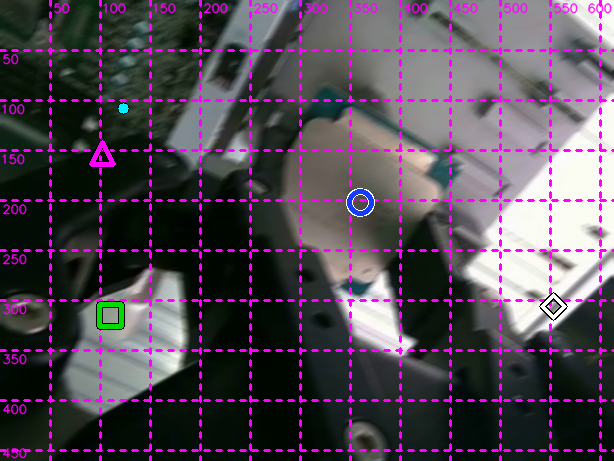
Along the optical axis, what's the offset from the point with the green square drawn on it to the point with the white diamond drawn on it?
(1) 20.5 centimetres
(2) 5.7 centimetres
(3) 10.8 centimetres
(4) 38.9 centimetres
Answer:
1
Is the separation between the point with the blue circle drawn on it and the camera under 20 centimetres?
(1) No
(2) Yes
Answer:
2
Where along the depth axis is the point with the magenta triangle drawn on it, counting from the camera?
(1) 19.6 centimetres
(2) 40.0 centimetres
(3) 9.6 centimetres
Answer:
3
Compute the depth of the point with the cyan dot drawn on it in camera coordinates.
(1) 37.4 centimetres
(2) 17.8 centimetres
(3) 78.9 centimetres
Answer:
1
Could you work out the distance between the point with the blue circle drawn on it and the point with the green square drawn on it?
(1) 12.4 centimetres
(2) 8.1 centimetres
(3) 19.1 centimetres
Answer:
3
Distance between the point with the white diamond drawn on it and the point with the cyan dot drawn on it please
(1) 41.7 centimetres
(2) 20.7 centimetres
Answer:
1
